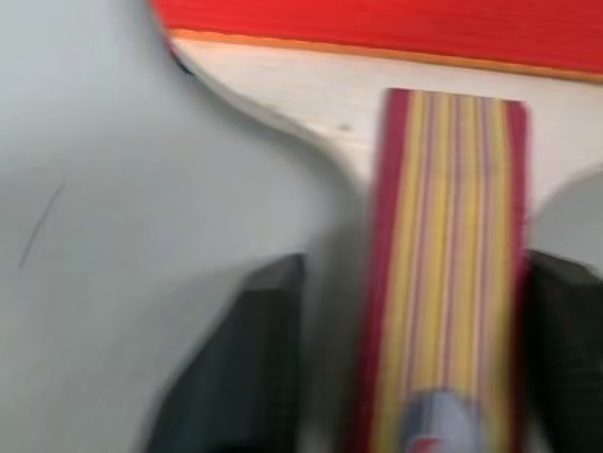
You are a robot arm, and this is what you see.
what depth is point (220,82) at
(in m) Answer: 0.109
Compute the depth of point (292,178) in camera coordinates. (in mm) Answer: 123
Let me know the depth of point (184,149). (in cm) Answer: 12.5
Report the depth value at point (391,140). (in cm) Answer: 9.7
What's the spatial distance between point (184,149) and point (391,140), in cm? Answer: 4.7
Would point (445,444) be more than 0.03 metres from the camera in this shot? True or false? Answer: true
